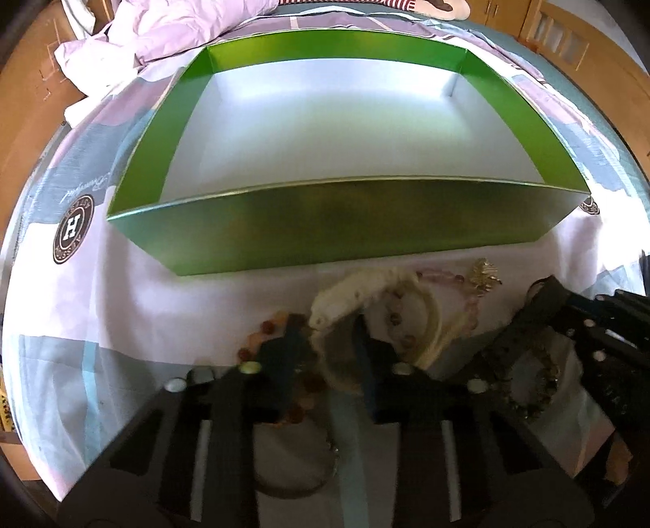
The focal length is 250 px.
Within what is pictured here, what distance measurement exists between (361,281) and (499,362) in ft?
0.287

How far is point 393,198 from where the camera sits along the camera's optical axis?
3.58 inches

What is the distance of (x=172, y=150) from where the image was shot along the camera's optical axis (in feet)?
0.425

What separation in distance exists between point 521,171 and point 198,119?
27.6cm

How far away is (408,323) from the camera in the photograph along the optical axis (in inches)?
5.17

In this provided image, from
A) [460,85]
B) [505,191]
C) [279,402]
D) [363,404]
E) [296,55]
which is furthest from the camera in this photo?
[460,85]

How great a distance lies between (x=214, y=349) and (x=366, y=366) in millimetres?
88

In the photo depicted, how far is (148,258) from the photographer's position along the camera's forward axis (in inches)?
5.70

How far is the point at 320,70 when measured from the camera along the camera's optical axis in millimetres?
201

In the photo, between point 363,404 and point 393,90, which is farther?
point 393,90

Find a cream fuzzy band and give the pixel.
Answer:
(357, 296)

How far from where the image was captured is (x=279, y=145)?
7.30 inches

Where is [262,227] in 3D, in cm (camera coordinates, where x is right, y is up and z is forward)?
(-2.6, 1.2, 10.1)

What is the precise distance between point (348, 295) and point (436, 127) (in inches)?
7.66

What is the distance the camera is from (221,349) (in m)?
0.125

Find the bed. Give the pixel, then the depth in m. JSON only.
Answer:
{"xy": [122, 292], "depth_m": 0.130}

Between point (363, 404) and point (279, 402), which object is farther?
point (363, 404)

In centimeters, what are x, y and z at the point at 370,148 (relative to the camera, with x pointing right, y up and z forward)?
(3.6, 8.7, 18.4)

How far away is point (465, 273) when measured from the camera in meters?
0.142

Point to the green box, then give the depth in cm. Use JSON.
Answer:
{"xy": [325, 219], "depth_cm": 10.1}
